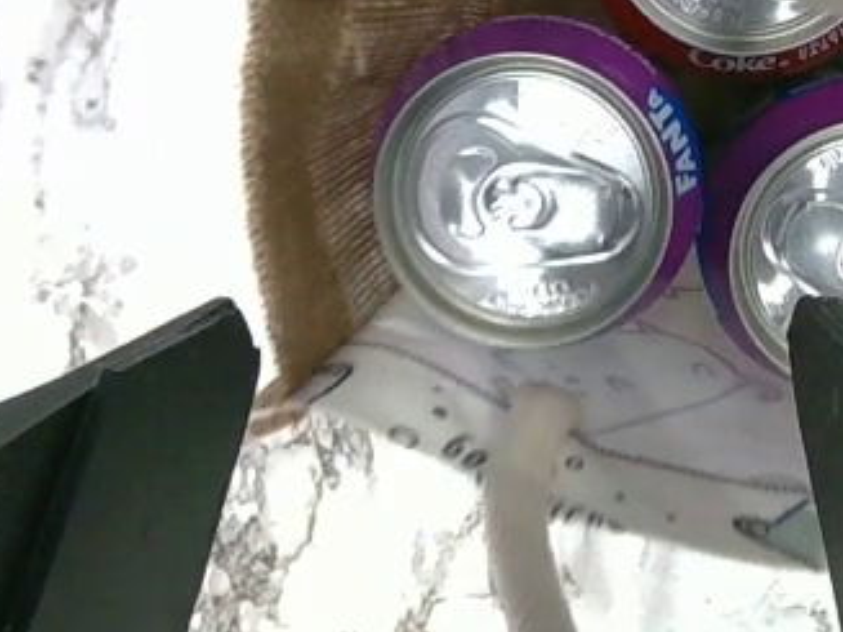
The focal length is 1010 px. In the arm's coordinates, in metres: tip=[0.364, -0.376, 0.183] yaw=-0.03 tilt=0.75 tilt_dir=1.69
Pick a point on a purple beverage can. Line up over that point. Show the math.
Purple beverage can: pixel (537, 194)
Where the gripper would land: (553, 270)
Gap right in the picture ≈ -0.002 m
Gap up in the picture ≈ 0.014 m
Picture right, in the arm's axes = (cos(yaw), sin(yaw)) = (cos(-0.03), sin(-0.03)) = (1.000, -0.030)
Picture up, in the arm's axes = (-sin(yaw), cos(yaw)) = (0.030, 1.000)
Move = gap right * picture right + gap up * picture up = -0.002 * (1.000, -0.030) + 0.014 * (0.030, 1.000) = (-0.002, 0.014) m
Goal = tip + move = (0.364, -0.376) + (-0.002, 0.014) = (0.362, -0.362) m
Length of the move = sqrt((-0.002)^2 + 0.014^2) = 0.014 m
Lined up before the move (within 0.02 m)? 0.014 < 0.02, so yes
